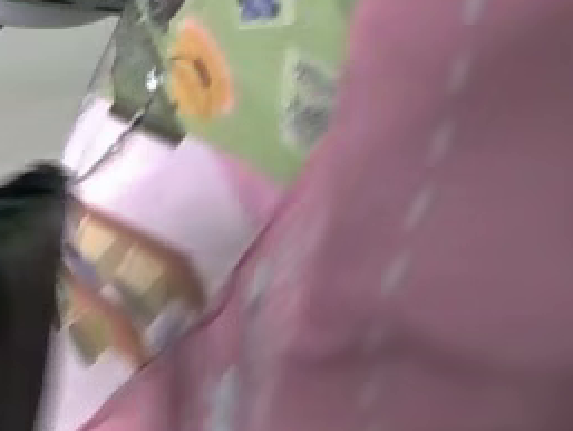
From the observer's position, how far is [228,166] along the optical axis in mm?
102

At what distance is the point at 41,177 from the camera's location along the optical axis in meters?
0.10

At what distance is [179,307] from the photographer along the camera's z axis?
10.7cm

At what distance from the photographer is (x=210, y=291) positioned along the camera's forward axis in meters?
0.10

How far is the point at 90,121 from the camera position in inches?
4.70

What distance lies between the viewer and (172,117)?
0.353ft

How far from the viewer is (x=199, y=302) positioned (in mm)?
104

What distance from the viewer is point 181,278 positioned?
0.11 m

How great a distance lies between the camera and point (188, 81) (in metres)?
0.10
